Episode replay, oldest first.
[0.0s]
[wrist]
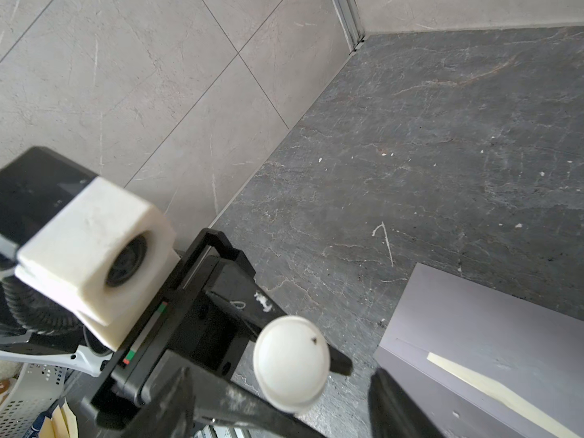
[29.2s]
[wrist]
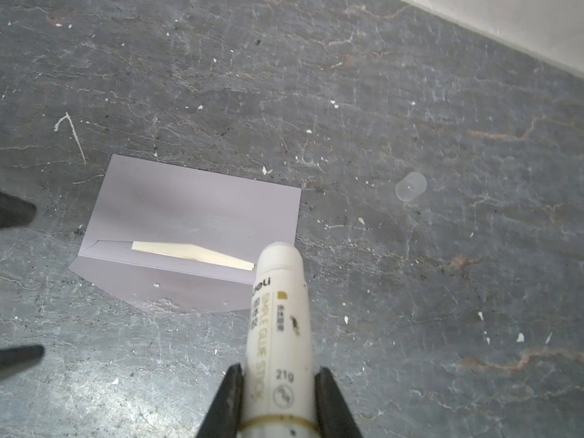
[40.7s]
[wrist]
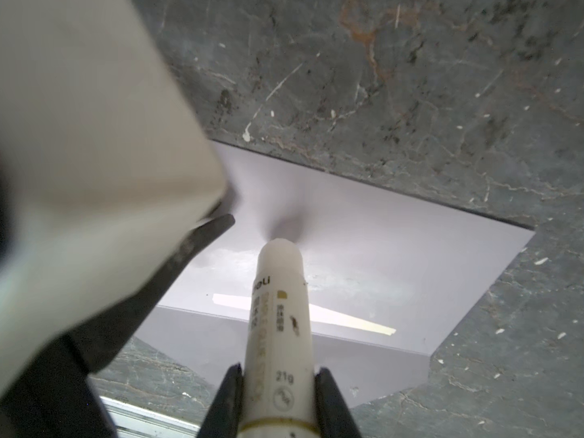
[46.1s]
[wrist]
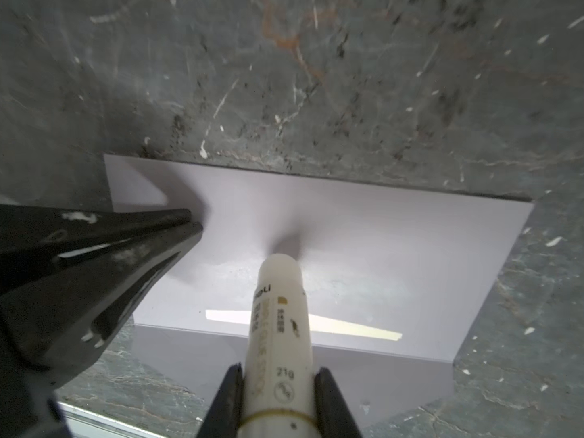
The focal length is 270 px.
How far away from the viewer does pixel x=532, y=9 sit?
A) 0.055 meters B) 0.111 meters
B
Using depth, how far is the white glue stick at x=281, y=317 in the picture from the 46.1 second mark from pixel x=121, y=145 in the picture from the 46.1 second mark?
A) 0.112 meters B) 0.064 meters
A
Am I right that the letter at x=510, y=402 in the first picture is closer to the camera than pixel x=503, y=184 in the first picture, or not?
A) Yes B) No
A
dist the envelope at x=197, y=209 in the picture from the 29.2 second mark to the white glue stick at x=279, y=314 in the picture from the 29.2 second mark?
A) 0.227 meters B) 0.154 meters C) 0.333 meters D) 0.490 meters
A
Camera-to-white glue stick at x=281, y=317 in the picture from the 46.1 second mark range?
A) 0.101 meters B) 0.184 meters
A
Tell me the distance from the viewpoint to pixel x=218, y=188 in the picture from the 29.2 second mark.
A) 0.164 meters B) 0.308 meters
B
